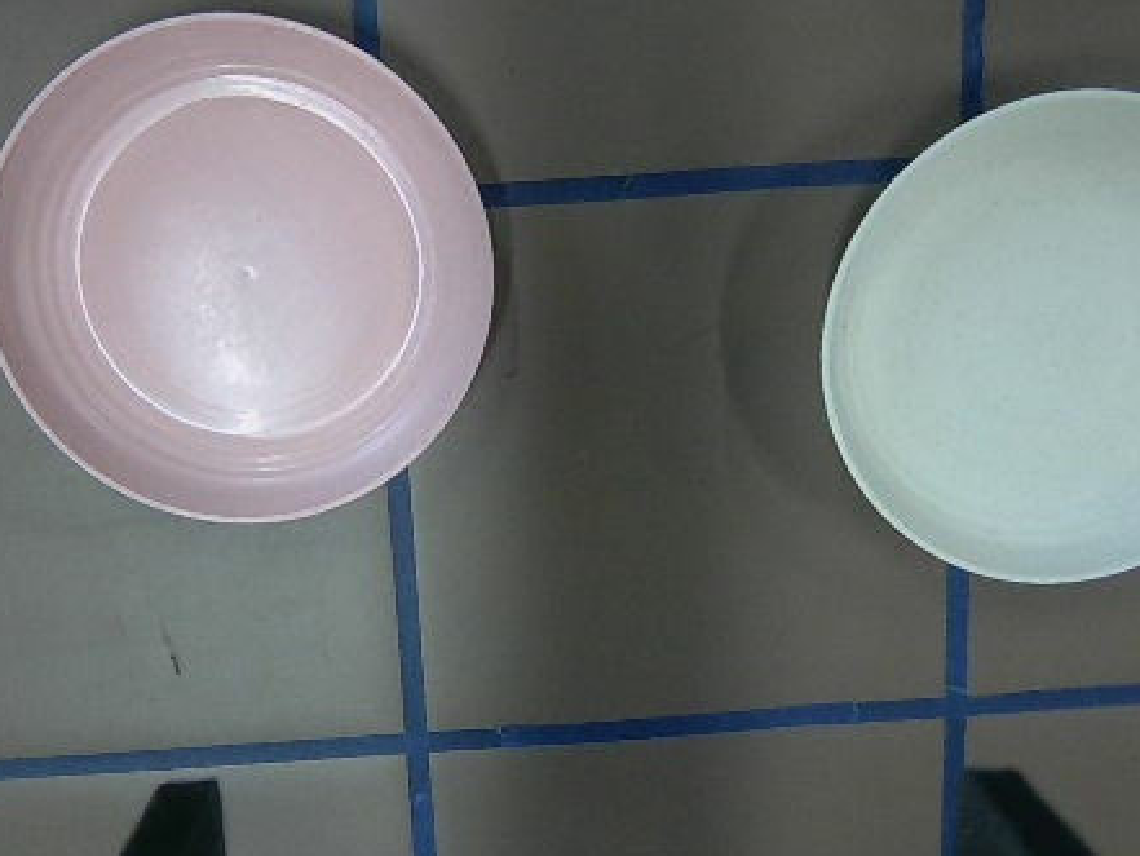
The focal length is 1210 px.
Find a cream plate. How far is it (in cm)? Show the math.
Position in the image: (1063, 337)
Edge pixels: (1063, 91), (1063, 583)
Apparent span = 583 - 91 = 492 px
Actual span ~ 20.2 cm
Depth = focal length * actual span / apparent span = 1210 * 20.2 / 492 = 49.7 cm
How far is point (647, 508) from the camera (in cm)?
52.7
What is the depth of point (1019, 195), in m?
0.487
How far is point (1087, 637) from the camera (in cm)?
53.9
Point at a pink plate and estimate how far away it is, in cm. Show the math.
Position in the image: (233, 265)
Edge pixels: (235, 14), (235, 521)
Apparent span = 521 - 14 = 507 px
Actual span ~ 20.5 cm
Depth = focal length * actual span / apparent span = 1210 * 20.5 / 507 = 48.9 cm
